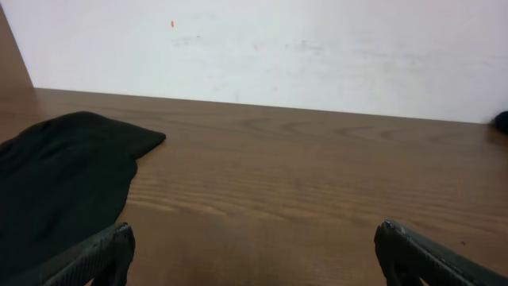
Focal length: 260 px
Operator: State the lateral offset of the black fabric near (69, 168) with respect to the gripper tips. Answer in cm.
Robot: Left 26.7 cm.
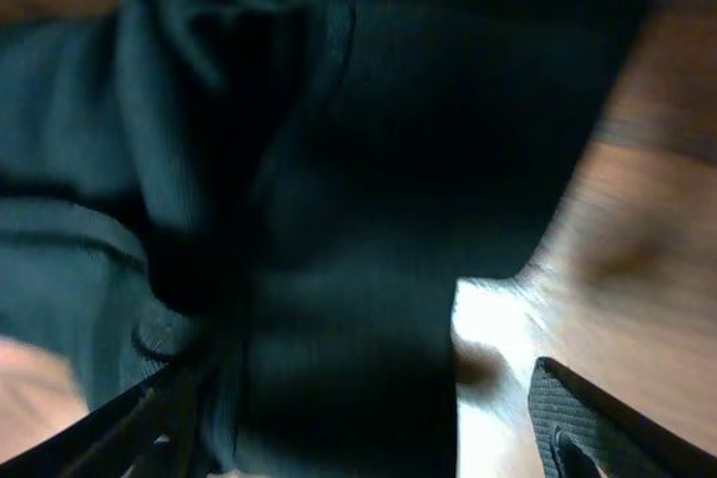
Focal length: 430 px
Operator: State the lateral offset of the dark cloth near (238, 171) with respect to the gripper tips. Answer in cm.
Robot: Left 3.6 cm.
